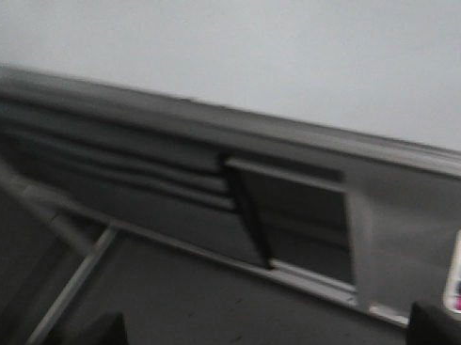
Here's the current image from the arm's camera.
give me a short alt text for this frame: Blurry close-up of a pale surface's edge with dark grey panels and bars below.
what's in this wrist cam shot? A blurry, tilted view of a pale flat surface with a grey edge, above a dark grey area with panels, slots and metallic-looking bars.
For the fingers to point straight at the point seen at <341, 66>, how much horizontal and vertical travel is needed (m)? 0.053 meters to the right and 0.055 meters up in the tool frame.
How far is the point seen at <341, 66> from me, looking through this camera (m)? Around 0.323 meters.
